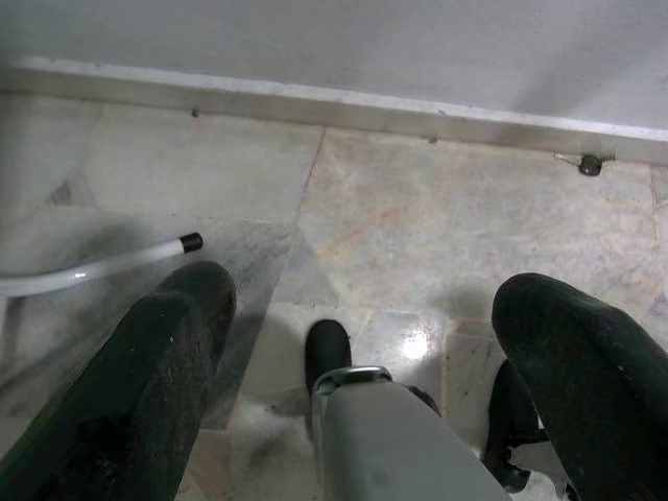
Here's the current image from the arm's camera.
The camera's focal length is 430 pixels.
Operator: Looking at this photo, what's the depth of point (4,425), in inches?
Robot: About 24 in from the camera.
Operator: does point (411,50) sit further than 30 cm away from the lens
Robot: Yes
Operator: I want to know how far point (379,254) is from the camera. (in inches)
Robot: It's about 26 in away.
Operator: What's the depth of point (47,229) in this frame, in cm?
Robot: 64 cm from the camera.
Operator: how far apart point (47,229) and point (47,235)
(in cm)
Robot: Best guess: 1 cm.
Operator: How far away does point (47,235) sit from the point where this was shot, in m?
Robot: The camera is 0.64 m from point (47,235).
